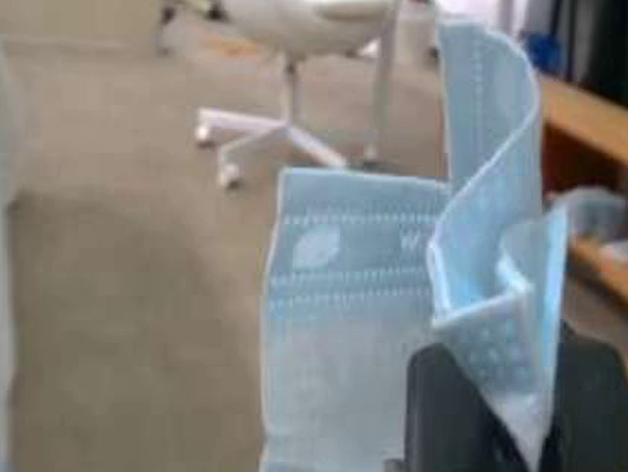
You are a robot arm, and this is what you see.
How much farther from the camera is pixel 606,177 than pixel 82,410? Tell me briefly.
I'd say 0.54 meters.
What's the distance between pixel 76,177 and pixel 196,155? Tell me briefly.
I get 0.41 meters.
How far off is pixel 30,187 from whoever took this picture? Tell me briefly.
Around 2.22 meters.
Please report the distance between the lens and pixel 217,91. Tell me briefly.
Roughly 3.36 meters.
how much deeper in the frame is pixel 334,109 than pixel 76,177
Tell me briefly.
by 1.01 meters
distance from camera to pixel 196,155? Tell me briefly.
It's 2.58 meters away.
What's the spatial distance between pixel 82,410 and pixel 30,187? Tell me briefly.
Estimated: 1.00 meters.
